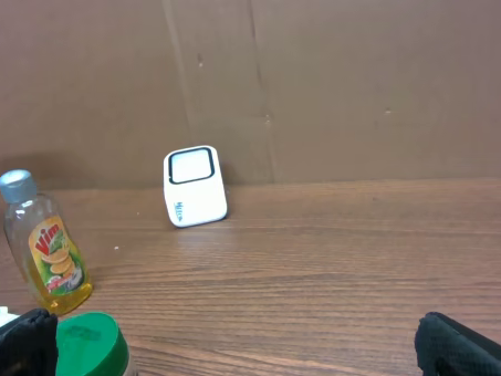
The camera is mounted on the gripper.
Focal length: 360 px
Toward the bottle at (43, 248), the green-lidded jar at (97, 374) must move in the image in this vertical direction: up.
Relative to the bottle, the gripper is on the right.
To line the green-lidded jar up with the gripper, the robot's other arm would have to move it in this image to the right.
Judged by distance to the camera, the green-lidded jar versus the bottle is closer.
